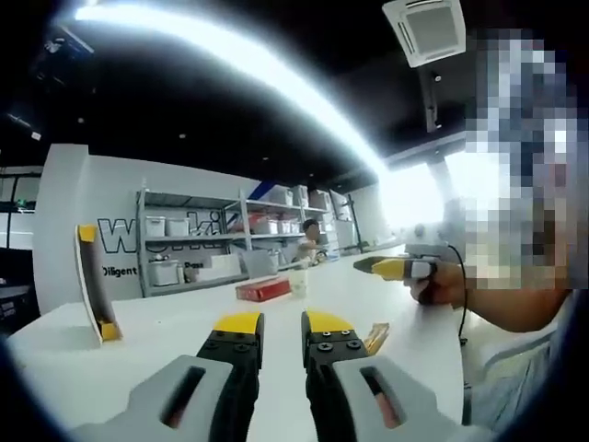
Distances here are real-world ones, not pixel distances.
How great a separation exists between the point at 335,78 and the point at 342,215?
168.0 cm

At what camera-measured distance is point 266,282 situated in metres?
0.713

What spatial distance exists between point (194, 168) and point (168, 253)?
1459 millimetres

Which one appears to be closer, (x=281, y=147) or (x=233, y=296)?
(x=233, y=296)

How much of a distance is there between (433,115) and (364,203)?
114.45 inches

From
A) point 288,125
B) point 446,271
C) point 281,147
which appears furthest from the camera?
point 281,147

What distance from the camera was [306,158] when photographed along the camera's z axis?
12.017 feet

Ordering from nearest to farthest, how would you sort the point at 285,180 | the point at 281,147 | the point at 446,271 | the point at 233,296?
the point at 446,271, the point at 233,296, the point at 281,147, the point at 285,180

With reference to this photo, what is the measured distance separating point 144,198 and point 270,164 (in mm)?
2297

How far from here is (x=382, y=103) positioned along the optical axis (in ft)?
7.463

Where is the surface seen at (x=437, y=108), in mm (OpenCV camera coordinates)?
(2639, -2046, 2251)

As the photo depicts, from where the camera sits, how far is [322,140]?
3.140 metres

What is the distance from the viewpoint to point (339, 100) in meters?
2.207

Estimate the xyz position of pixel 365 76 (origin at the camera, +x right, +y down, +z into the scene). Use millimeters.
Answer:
(937, -1790, 1758)

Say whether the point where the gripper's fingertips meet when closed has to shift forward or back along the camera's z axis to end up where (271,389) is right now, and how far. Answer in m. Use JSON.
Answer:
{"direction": "forward", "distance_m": 0.036}

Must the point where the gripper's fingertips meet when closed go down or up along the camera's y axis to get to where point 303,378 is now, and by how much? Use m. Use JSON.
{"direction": "down", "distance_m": 0.134}

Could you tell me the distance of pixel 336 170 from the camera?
14.776 ft

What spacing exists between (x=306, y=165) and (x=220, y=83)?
8.429 ft

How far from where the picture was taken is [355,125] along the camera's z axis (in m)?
2.823

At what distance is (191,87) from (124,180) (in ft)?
4.929

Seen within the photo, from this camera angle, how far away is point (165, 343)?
0.282 metres

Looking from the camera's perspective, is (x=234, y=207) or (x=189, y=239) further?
(x=234, y=207)

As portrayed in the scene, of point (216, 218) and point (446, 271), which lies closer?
point (446, 271)

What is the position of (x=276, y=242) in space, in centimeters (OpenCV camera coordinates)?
(-24.2, 36.4, 367.4)

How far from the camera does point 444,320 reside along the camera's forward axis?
19.3 cm

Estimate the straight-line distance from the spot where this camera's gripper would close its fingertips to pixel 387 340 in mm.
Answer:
201

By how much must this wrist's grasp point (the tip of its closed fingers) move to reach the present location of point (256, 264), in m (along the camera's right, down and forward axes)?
(-0.366, 0.411, 2.003)
